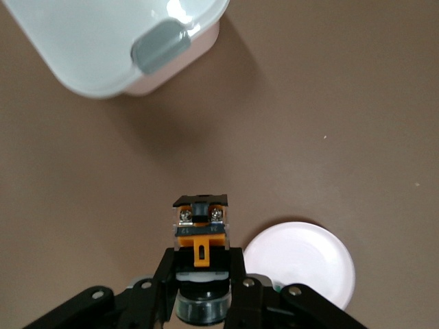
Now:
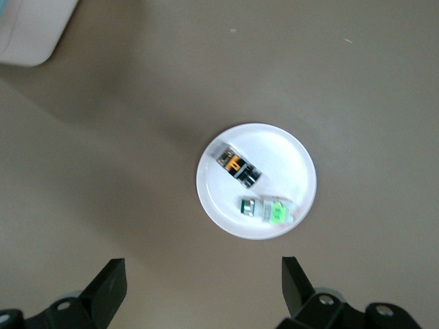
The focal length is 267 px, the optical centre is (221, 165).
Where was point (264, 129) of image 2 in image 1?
[321, 231]
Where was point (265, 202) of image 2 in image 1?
hidden
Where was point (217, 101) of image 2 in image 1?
[287, 190]
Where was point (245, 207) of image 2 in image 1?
hidden
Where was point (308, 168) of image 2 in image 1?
[346, 278]
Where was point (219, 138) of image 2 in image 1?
[279, 225]
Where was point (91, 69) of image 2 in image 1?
[182, 117]
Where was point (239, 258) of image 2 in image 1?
out of view
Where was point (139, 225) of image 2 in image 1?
hidden
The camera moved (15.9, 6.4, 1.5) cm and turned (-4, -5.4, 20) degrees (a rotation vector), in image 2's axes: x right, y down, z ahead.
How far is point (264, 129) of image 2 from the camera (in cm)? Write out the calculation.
Match in image 1: (321, 231)
Lens distortion: small
Corrected for the turn = (321, 231) rotated by (4, 5.4, -20) degrees = (363, 171)
Shift in x = 363 − 264 = 99 px
Pixels from centre = 363 − 221 = 142 px
Depth = (focal length × move right − pixels from centre × move ahead) / shift = (267 × 15.9 − 142 × 1.5) / 99 = (4245.3 − 213) / 99 = 4032.3 / 99 = 40.7 cm
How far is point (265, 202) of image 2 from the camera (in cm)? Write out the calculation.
Match in image 1: hidden, so can't triangulate
Depth ≈ 40.9 cm
